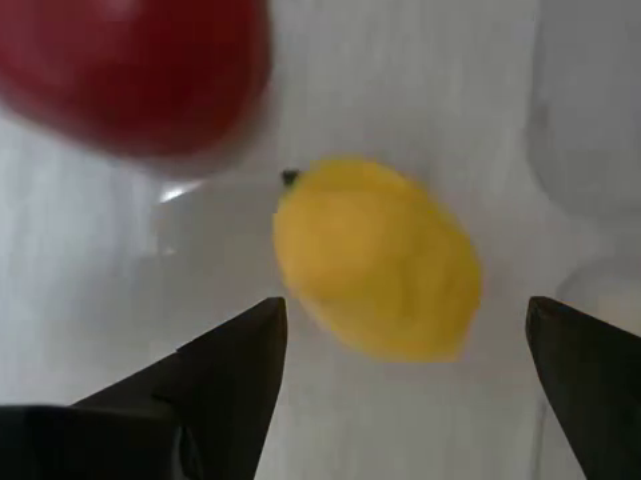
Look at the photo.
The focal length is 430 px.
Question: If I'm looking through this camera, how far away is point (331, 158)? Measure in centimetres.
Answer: 15.3 centimetres

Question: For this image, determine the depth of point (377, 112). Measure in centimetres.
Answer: 15.4 centimetres

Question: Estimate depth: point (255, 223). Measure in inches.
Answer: 5.9 inches

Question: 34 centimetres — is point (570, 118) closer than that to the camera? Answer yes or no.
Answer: Yes

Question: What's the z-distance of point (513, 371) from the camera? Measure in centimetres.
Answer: 16.8 centimetres

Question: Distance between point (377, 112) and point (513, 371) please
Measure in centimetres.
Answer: 11.6 centimetres

